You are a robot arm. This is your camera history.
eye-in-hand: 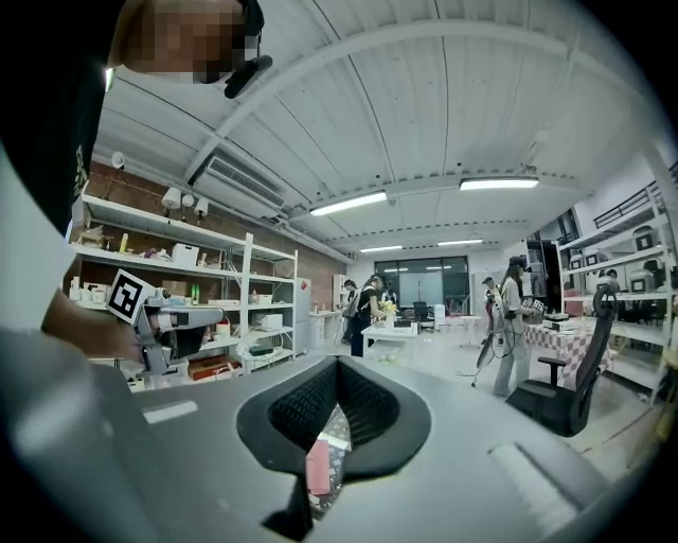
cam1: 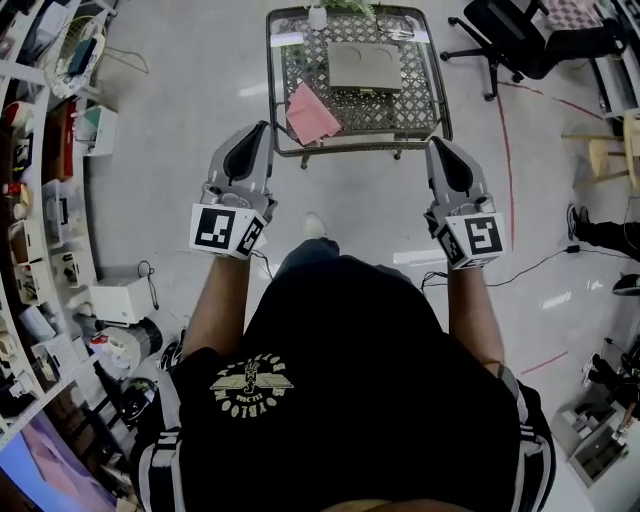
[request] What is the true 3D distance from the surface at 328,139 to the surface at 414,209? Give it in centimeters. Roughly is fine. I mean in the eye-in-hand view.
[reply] 219 cm
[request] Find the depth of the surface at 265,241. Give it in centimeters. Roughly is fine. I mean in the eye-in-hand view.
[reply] 298 cm
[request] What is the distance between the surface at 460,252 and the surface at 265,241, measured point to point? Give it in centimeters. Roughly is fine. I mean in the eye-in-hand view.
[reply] 542 cm
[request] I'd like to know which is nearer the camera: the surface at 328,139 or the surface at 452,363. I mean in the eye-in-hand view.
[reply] the surface at 328,139
